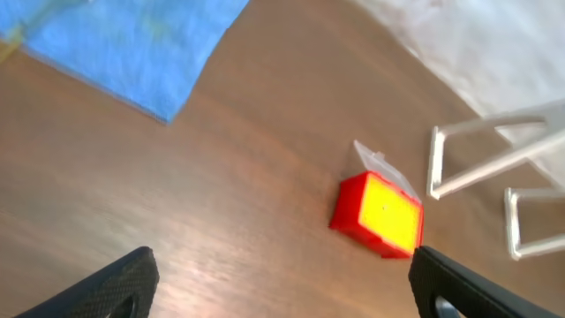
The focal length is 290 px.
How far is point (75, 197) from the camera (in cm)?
27.2
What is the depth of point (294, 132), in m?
0.44
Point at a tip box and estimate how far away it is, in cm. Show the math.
Position in the image: (380, 215)
Endpoints: (339, 192), (421, 238)
Apparent size = √((421 - 339)² + (238 - 192)²) = 94 px
Physical size ≈ 13.9 cm
Depth = focal length × physical size / apparent size = 290 × 13.9 / 94 = 42.9 cm
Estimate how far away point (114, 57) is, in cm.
32.7
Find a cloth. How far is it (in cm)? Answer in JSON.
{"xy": [124, 44], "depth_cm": 33.8}
